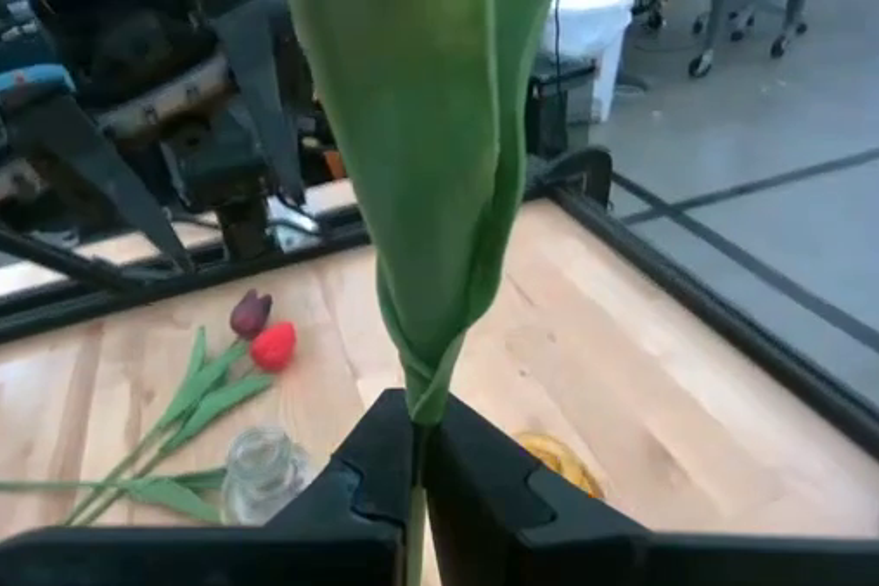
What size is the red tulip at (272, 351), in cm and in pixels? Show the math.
Actual size ≈ 4.0 cm
Edges: (272, 325), (272, 370)
Size in pixels = 370 − 325 = 45 px
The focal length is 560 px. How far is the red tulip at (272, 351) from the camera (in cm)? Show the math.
Distance from the camera = focal length × actual size / size in pixels = 560 × 4.0 / 45 = 49.8 cm
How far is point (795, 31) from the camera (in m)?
3.335
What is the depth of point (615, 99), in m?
3.062
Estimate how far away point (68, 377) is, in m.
0.535
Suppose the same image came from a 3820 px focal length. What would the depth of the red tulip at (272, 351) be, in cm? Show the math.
Distance from the camera = focal length × actual size / size in pixels = 3820 × 4.0 / 45 = 339.6 cm
